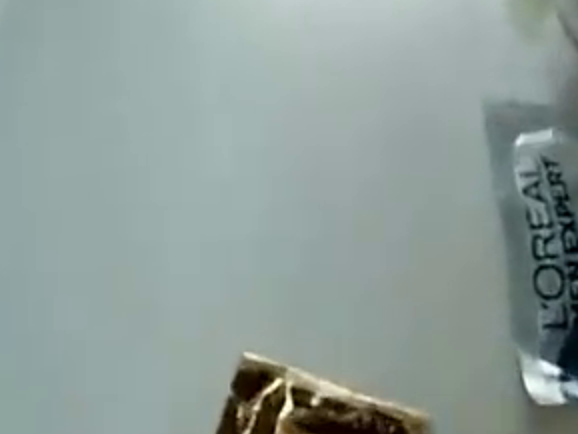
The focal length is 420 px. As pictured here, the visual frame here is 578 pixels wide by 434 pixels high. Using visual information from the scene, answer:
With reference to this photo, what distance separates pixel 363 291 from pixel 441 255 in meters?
0.03

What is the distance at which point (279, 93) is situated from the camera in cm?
16.6

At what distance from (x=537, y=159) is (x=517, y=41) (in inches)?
2.72

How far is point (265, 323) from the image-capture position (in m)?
0.13

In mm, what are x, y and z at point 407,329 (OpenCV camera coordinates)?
(37, 34, 125)

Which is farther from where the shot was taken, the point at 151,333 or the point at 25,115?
the point at 25,115

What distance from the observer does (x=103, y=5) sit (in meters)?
0.21

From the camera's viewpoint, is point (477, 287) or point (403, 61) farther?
point (403, 61)

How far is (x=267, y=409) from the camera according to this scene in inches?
4.71

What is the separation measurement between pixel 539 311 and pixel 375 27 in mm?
136

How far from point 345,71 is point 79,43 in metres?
0.15

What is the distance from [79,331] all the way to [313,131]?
11.3 cm

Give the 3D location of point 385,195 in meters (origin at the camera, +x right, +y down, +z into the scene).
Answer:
(0.033, -0.008, 0.144)

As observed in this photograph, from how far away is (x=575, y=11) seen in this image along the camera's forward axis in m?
0.12

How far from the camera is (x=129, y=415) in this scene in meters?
0.12

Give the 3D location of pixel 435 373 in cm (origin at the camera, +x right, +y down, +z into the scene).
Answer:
(4.5, 4.7, 11.9)

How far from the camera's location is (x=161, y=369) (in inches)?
5.07

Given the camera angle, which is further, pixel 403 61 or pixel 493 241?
pixel 403 61

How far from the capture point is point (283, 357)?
0.13 m

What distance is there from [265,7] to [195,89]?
5.8 centimetres

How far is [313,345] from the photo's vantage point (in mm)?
127

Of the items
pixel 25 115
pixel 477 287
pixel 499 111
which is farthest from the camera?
pixel 25 115

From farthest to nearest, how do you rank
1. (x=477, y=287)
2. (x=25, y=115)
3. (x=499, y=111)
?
(x=25, y=115)
(x=499, y=111)
(x=477, y=287)
